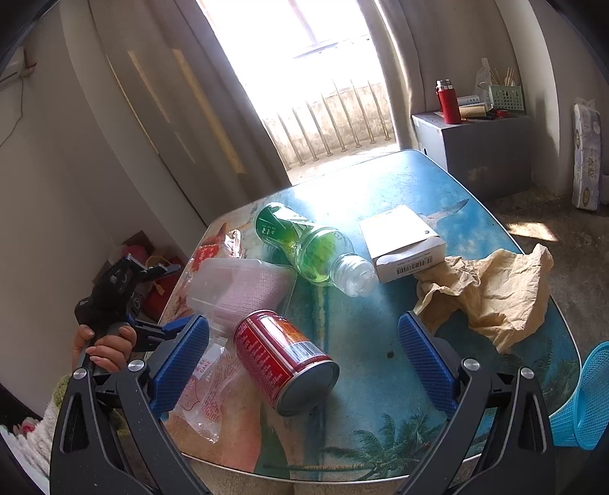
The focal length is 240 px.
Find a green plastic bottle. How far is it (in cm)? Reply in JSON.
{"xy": [320, 251], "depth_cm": 26.4}
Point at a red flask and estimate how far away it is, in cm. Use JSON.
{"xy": [447, 95], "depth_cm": 64.3}
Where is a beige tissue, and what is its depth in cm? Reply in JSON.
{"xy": [502, 291], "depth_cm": 16.7}
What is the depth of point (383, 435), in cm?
14.2
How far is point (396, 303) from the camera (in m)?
0.236
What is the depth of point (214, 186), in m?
1.287
